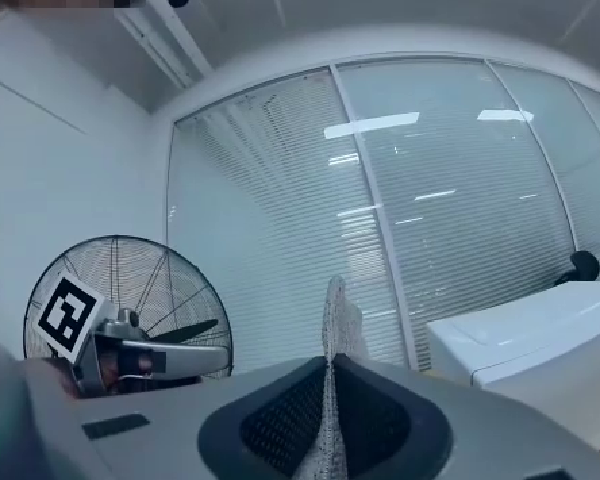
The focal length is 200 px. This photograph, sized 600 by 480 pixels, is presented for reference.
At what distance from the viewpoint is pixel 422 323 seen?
2.220 ft

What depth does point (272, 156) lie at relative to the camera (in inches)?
38.72

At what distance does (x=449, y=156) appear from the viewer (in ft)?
2.52

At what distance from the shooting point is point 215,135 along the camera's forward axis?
3.635 ft

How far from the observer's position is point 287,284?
0.85 metres

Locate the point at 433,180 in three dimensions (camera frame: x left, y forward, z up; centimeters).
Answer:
(-57.5, 76.9, 27.4)

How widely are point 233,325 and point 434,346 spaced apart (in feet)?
2.68

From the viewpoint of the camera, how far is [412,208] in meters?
0.77

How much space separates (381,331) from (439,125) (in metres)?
1.03

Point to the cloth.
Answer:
(331, 317)

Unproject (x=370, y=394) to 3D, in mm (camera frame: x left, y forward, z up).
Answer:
(-26, 63, -59)

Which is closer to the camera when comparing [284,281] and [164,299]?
[164,299]

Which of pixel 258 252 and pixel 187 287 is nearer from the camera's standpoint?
pixel 187 287

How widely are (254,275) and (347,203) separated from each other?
0.51 m

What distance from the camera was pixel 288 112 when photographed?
1.02 meters

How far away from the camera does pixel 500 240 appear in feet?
2.10

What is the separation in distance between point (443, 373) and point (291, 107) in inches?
49.81

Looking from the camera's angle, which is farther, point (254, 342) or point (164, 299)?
point (254, 342)
